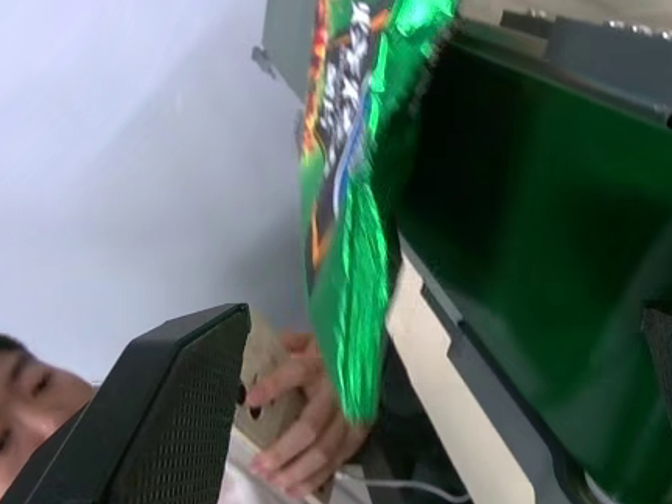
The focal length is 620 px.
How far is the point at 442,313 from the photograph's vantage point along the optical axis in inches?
7.87

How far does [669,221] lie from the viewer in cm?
10.4

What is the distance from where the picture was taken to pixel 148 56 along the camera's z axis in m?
0.83

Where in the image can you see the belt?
(577,243)

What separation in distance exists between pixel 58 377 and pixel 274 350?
0.28 metres

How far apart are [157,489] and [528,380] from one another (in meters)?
0.11

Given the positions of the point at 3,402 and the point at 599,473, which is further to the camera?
the point at 3,402

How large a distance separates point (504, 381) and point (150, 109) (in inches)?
30.91

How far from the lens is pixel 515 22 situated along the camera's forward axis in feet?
0.61

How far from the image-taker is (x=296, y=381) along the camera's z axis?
44.4 cm

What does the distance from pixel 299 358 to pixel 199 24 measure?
0.56 meters

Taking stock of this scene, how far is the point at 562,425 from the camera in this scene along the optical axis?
135 millimetres

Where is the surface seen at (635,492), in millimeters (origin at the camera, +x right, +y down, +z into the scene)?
(62, 50, 120)

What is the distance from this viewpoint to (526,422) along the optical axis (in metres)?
0.14

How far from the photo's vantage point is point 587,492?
5.04 inches

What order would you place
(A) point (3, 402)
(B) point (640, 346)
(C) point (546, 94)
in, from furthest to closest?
(A) point (3, 402)
(C) point (546, 94)
(B) point (640, 346)

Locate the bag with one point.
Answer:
[361, 150]

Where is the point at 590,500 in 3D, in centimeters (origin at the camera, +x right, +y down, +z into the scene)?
(5.5, 5.4, 12.6)
